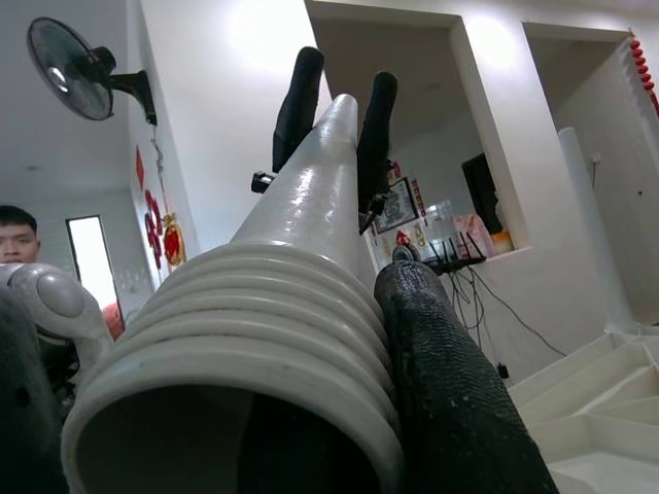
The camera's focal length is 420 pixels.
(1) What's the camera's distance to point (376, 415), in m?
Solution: ~0.063 meters
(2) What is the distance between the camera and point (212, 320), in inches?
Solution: ~2.7 inches
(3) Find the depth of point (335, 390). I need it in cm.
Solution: ~6.2 centimeters
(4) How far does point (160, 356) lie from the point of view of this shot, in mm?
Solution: ~64 millimeters
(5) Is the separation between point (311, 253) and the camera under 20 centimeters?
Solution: yep
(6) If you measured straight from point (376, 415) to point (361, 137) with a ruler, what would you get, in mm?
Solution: ~207 millimeters
